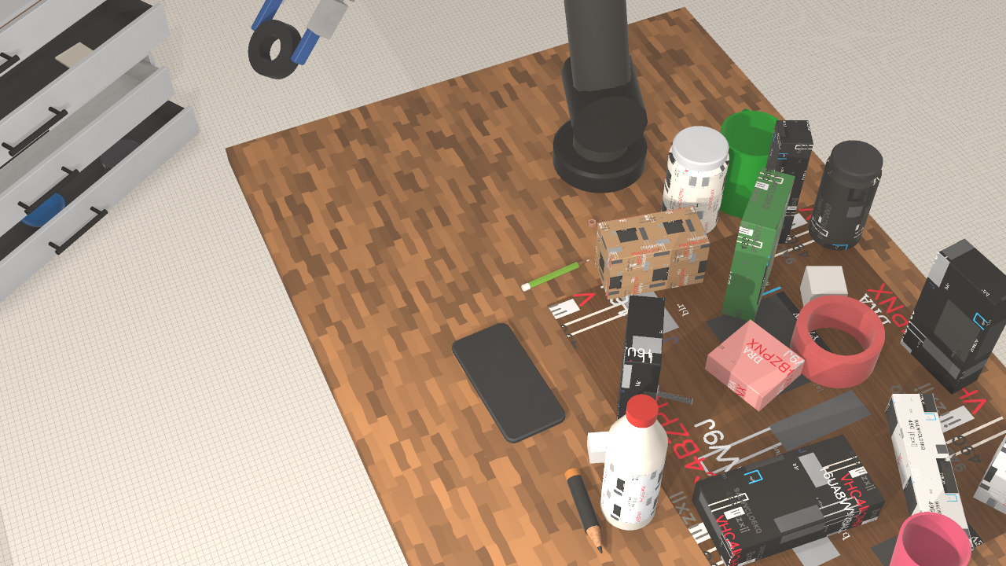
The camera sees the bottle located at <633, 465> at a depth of 117 cm.
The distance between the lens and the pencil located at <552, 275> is 148 cm.
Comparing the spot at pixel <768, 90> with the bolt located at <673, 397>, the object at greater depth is the spot at pixel <768, 90>.
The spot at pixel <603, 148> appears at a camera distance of 153 cm.
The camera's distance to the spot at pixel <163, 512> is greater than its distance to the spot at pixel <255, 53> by 59 cm.
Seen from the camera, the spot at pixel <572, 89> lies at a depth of 151 cm.
